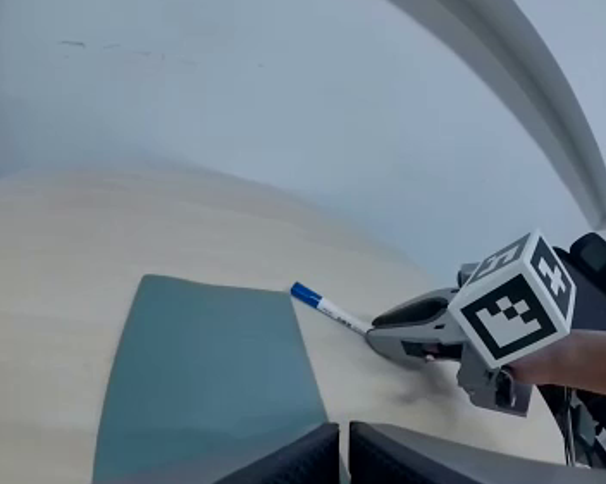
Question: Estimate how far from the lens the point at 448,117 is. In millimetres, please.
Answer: 733 mm

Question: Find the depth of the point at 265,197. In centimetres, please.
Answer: 63.3 cm

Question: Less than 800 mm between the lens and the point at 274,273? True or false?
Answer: true

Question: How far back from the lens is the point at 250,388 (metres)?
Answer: 0.173 m

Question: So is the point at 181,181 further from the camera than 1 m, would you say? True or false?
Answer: false

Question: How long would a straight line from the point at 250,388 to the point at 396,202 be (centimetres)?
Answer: 79.5 cm

